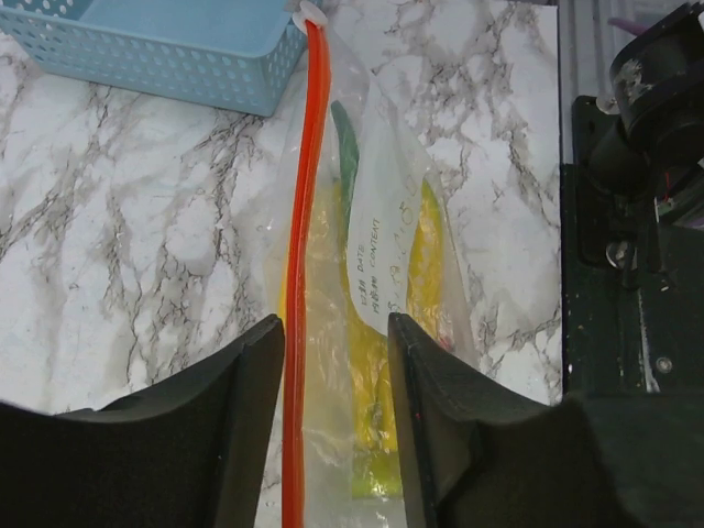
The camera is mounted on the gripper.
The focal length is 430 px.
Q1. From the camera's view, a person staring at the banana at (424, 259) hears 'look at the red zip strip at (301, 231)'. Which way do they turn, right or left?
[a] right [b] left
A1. b

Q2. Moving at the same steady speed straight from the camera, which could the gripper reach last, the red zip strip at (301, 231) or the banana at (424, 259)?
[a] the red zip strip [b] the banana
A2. b

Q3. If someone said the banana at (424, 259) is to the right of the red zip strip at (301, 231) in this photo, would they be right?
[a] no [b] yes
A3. b

